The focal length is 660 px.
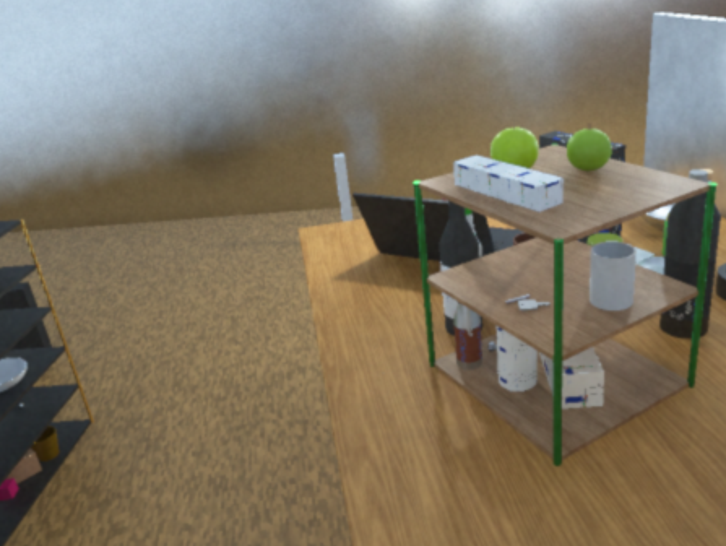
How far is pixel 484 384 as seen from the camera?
1127mm

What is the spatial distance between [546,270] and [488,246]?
0.390m

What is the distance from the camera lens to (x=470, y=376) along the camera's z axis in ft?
3.788

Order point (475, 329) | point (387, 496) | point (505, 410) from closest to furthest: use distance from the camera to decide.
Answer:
point (387, 496), point (505, 410), point (475, 329)

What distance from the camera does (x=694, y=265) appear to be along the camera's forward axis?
1.119 m

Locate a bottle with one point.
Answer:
(468, 338)

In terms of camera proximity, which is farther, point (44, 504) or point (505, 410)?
point (44, 504)

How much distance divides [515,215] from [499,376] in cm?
33.7

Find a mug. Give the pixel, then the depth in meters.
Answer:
(613, 275), 0.937 meters

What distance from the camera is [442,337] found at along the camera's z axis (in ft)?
4.265

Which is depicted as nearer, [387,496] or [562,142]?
[387,496]

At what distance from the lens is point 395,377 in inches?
47.06

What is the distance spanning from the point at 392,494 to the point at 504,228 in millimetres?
963

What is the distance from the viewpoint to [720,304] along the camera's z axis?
1.277 meters

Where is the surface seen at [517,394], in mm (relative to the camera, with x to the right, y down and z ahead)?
(259, 203, 1091)

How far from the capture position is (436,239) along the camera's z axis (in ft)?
5.105

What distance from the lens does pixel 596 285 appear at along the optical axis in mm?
961

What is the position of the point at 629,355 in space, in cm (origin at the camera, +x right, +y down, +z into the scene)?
(47.8, 14.8, 114.8)

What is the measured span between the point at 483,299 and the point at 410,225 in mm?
543
